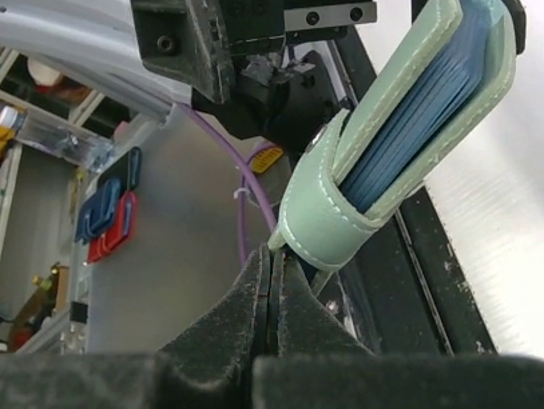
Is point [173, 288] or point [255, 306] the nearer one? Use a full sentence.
Of point [173, 288] and point [255, 306], the shallower in depth is point [255, 306].

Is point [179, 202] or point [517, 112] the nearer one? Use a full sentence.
Of point [179, 202] and point [517, 112], the shallower in depth is point [517, 112].

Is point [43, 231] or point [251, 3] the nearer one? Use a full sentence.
Of point [43, 231] and point [251, 3], the shallower in depth is point [251, 3].

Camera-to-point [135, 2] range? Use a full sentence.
The camera's distance to point [135, 2] comes out to 197mm.

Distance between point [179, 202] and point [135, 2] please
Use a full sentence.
Going straight from point [179, 202] to point [135, 2] covers 493mm.

